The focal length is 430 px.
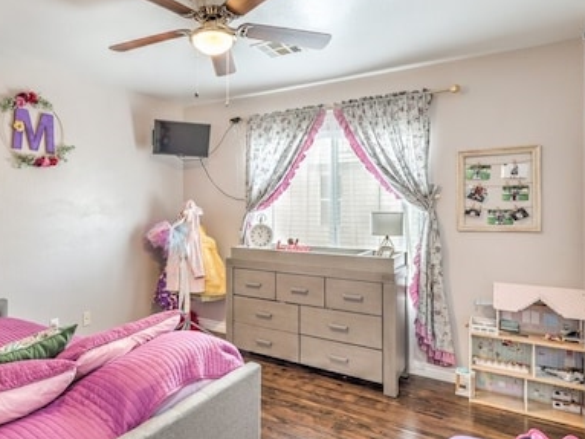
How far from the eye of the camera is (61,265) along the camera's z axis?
340 centimetres

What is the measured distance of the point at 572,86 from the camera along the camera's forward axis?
3.20 m

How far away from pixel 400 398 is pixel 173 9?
2.94 m

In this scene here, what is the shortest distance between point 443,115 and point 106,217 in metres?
3.05

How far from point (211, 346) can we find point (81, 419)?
581 millimetres

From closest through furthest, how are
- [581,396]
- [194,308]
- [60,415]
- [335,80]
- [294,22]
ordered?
[60,415], [294,22], [581,396], [335,80], [194,308]

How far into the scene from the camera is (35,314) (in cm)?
321

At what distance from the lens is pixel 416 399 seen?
10.8 ft

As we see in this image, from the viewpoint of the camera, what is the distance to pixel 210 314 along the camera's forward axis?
4.66 metres

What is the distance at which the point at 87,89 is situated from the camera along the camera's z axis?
3534 mm

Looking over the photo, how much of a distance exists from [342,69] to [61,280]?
2985mm

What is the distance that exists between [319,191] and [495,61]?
171 centimetres

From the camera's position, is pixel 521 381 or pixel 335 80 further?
pixel 335 80

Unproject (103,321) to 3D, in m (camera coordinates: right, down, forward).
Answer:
(-1.77, 0.95, 3.81)

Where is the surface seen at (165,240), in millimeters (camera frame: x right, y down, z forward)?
(-1305, 214, 4218)

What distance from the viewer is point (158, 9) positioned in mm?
2330

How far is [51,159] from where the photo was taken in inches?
127

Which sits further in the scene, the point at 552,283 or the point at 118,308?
the point at 118,308

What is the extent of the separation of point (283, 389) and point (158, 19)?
271 cm

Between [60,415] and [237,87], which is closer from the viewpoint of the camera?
[60,415]

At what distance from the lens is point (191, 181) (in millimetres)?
4716

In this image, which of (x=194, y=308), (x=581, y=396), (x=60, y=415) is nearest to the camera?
(x=60, y=415)

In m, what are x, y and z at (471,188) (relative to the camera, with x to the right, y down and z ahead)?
(1.32, -0.25, 3.52)
